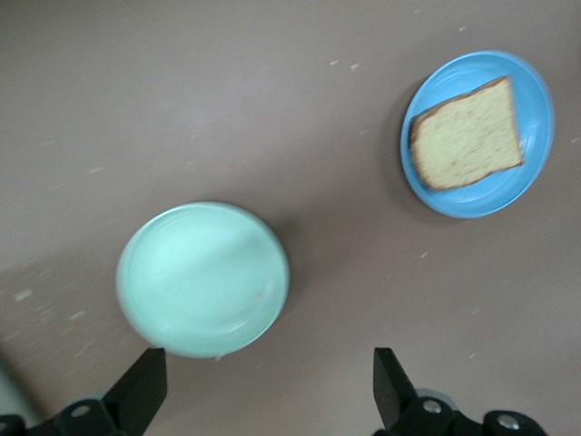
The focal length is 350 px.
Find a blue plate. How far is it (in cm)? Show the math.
Pixel: (470, 70)
Opposite edges: (477, 52), (477, 216)
Size in pixels = 216 - 52 = 164 px
True size: about 20.0 cm
Distance from the camera = focal length * true size / size in pixels = 350 * 20.0 / 164 = 42.7 cm
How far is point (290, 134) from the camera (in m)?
0.42
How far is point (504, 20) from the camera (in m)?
0.42
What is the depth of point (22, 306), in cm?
42.5
